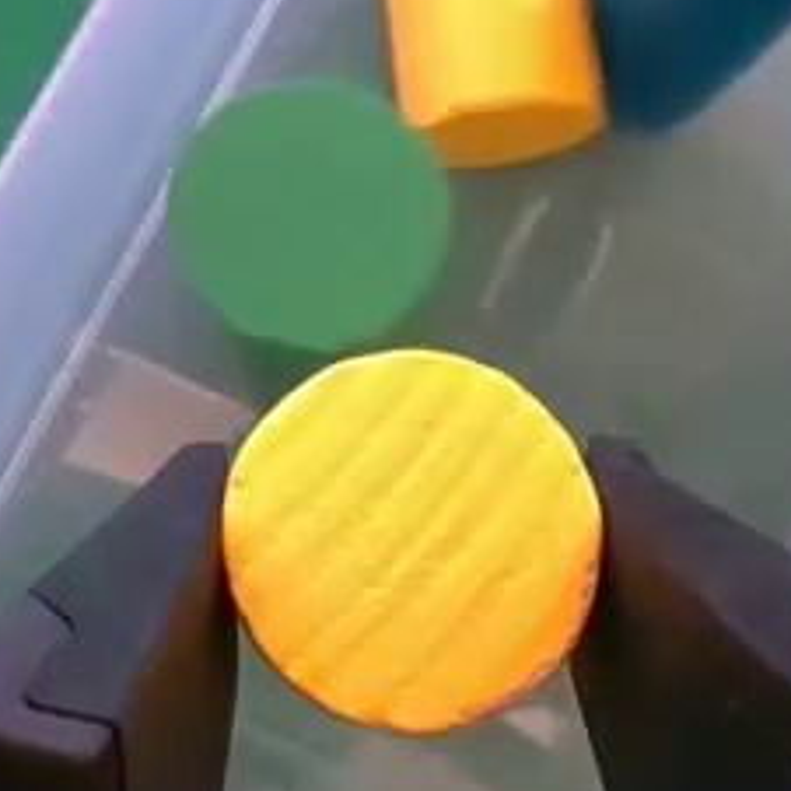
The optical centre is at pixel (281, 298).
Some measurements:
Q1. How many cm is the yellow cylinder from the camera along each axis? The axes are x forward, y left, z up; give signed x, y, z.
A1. (8.8, -0.9, -1.8)

